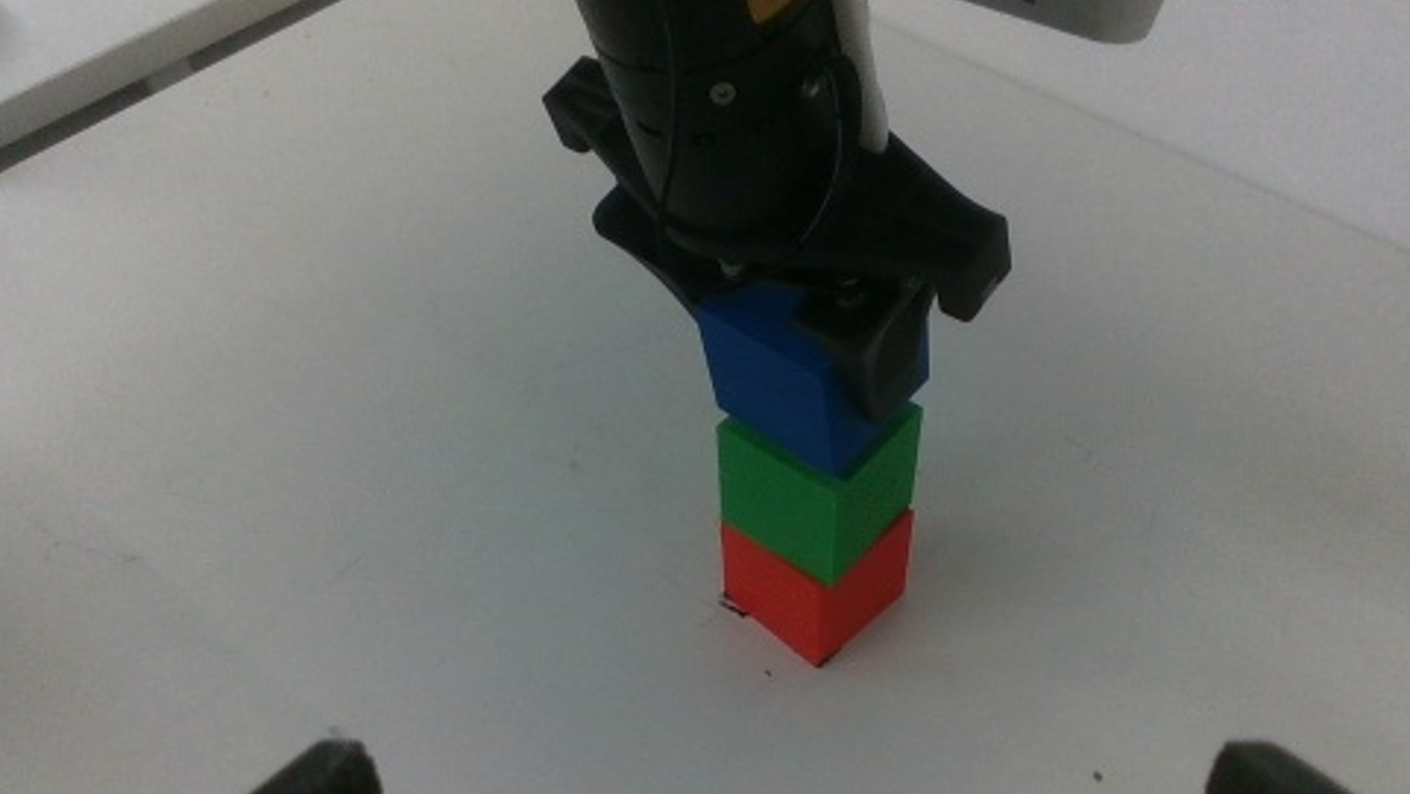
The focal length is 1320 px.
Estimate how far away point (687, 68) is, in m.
0.283
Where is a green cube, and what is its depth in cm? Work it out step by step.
Pixel: (819, 517)
Edge pixels: (722, 507), (911, 491)
Span in pixels = √((911 - 722)² + (507 - 491)²) = 190 px
Physical span ≈ 6.5 cm
Depth = focal length × physical span / span in pixels = 1320 × 6.5 / 190 = 45.2 cm
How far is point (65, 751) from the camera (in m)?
0.481
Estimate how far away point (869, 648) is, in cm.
49.6
